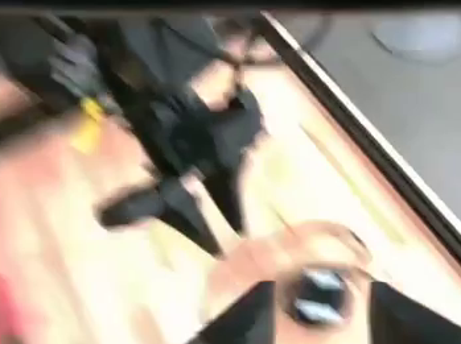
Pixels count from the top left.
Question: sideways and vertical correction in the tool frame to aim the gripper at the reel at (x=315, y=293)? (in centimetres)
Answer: right: 2.8 / down: 22.0

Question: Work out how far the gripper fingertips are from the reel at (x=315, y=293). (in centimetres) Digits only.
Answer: 44.7

